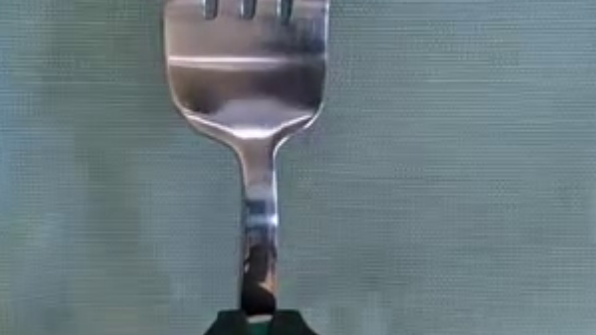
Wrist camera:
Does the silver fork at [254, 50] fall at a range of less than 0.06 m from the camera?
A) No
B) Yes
A
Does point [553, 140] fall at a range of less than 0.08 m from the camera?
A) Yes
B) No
B
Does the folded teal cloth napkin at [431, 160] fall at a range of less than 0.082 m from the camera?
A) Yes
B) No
B
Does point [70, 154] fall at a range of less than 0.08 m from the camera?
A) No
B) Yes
A
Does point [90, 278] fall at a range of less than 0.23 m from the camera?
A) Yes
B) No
A
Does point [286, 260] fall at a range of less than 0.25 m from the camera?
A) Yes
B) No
A
